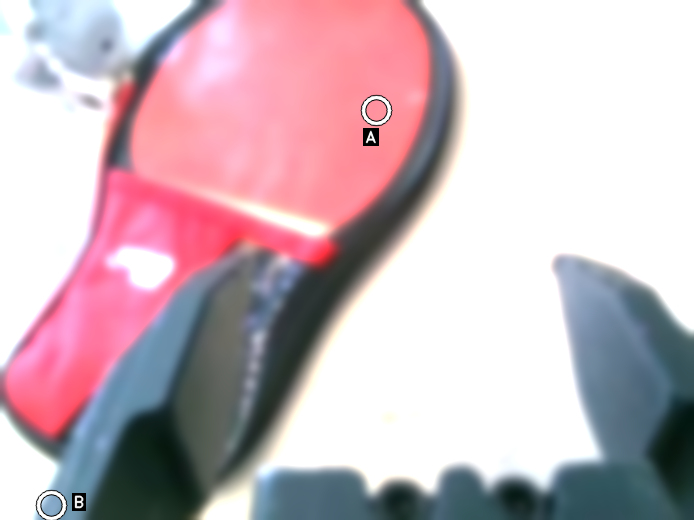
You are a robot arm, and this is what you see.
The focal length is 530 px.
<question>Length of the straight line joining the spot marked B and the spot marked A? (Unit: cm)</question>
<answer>Roughly 23.9 centimetres</answer>
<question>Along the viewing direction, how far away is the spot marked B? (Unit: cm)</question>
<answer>Roughly 6.5 centimetres</answer>
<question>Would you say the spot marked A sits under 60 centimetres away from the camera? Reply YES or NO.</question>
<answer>YES</answer>
